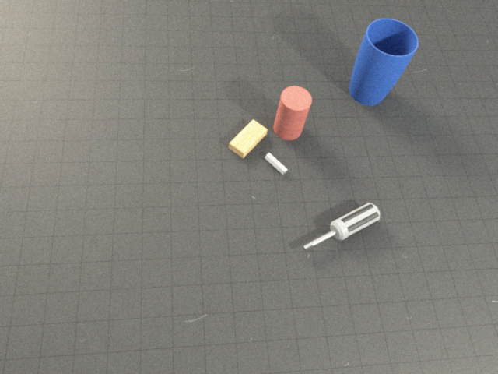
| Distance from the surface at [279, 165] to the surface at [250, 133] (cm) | 5.4 |
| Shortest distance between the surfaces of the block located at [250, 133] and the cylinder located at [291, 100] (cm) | 1.2 |
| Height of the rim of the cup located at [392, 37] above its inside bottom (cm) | 9.1 |
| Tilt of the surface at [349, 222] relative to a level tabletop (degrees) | 7 |
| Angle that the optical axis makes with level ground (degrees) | 60 |
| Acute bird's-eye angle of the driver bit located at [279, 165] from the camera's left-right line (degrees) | 46 |
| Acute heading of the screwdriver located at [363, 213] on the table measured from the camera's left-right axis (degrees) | 30 |
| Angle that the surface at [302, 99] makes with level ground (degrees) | 0 |
